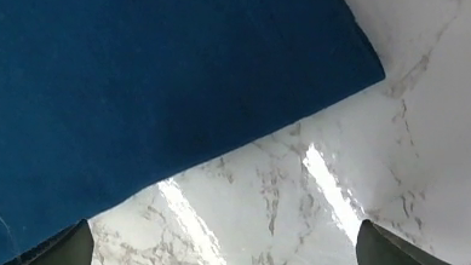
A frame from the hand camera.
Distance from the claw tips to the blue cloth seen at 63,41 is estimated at 3.9 inches.
